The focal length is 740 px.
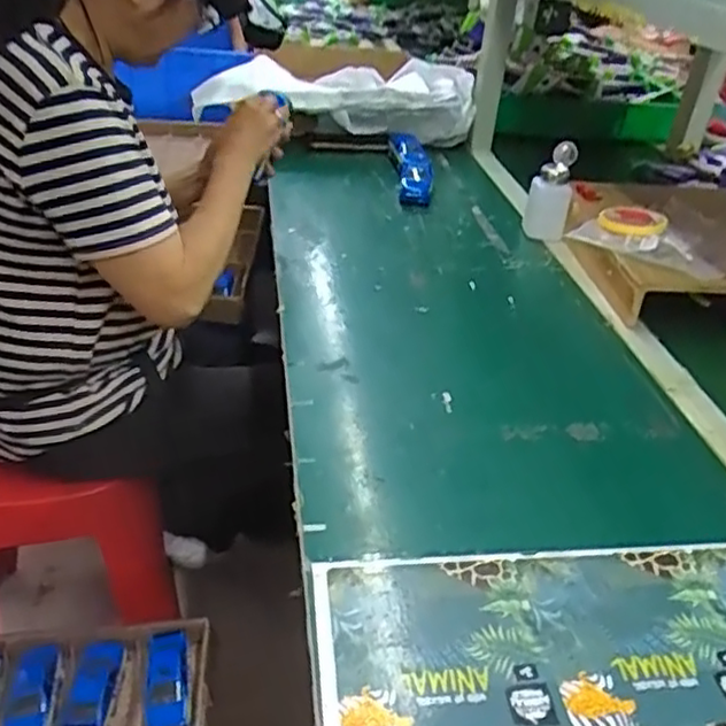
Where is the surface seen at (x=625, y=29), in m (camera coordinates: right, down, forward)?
(0.839, -1.067, 2.365)

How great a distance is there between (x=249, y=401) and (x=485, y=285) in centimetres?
38.8

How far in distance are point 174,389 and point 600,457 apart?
1.932 feet

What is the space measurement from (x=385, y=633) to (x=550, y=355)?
1.379 feet

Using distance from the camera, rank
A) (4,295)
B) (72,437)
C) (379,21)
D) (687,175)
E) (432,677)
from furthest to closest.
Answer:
(379,21) → (687,175) → (72,437) → (4,295) → (432,677)

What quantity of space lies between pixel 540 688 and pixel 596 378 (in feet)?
1.26

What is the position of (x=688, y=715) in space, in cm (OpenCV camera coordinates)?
(20.8, 22.5, 47.3)

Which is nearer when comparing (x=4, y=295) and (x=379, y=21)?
(x=4, y=295)

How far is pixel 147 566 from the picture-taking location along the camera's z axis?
120.3 centimetres

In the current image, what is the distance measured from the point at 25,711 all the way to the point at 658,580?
2.413 ft

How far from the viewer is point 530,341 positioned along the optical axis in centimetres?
85.7

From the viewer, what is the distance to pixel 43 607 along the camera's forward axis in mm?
1425

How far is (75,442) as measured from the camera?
0.95m

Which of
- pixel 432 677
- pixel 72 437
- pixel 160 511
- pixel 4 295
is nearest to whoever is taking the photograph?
pixel 432 677

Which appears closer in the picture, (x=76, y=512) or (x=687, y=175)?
(x=76, y=512)

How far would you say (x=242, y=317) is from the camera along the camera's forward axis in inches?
53.65

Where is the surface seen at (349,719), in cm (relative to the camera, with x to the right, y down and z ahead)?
(-0.8, 22.2, 46.0)

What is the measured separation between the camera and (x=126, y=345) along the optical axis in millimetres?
938

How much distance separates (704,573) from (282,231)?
701mm

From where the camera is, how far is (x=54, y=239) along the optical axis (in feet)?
2.66

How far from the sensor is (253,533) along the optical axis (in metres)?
1.26

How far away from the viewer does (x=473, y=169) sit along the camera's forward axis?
52.77 inches
